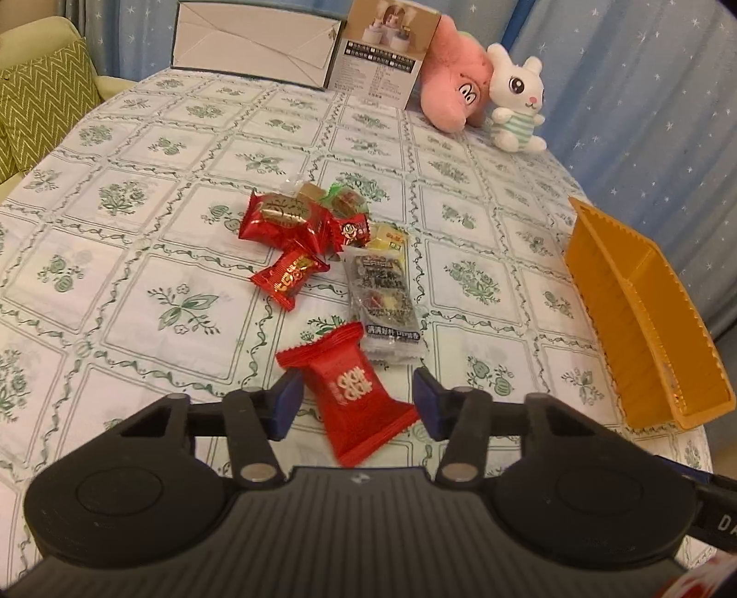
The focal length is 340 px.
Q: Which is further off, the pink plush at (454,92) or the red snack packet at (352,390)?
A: the pink plush
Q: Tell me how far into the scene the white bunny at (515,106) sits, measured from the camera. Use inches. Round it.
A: 18 in or so.
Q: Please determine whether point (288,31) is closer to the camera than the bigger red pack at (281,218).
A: no
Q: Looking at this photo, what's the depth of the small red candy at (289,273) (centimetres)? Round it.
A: It's roughly 21 cm from the lens.
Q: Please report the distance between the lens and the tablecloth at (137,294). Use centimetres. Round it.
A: Estimated at 18 cm.
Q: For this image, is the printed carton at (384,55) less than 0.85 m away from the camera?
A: yes
